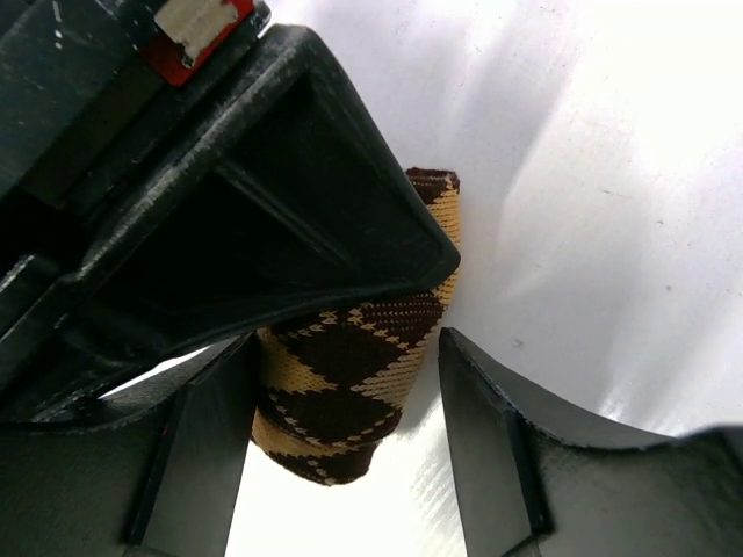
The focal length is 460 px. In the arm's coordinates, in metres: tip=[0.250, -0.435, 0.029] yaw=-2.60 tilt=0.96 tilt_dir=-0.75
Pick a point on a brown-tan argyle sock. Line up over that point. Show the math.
Brown-tan argyle sock: pixel (339, 368)
Going straight down, the gripper lands at: (351, 335)
Error right in the image ≈ 0.009 m (measured parallel to the ground, though from here the point appears left of the landing spot)
Error up in the image ≈ -0.007 m
Image right, in the arm's axes = (cos(yaw), sin(yaw)) = (cos(-2.60), sin(-2.60)) = (-0.857, -0.516)
Image up, in the arm's axes = (-sin(yaw), cos(yaw)) = (0.516, -0.857)
Move = error right × image right + error up × image up = 0.009 × (-0.857, -0.516) + (-0.007) × (0.516, -0.857) = (-0.011, 0.001) m
Target = tip + move = (0.250, -0.435) + (-0.011, 0.001) = (0.239, -0.434) m
Distance to move = √((-0.011)² + 0.001²) = 0.011 m
Lined up to begin with (within 0.02 m)? 0.011 < 0.02, so yes
